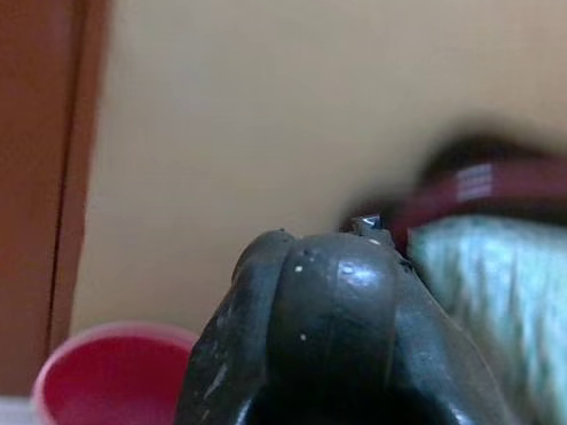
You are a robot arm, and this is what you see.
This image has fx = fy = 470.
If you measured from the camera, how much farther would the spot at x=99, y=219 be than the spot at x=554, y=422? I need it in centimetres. I'd say 30.1 cm.
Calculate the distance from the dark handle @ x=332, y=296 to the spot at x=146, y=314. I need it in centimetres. About 86.4 cm, straight-line.
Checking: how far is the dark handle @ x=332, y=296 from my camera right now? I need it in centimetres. 5.8 cm or so.
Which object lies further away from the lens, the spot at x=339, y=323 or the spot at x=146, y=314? The spot at x=146, y=314.
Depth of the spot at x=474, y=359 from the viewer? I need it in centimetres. I'd estimate 6.4 cm.
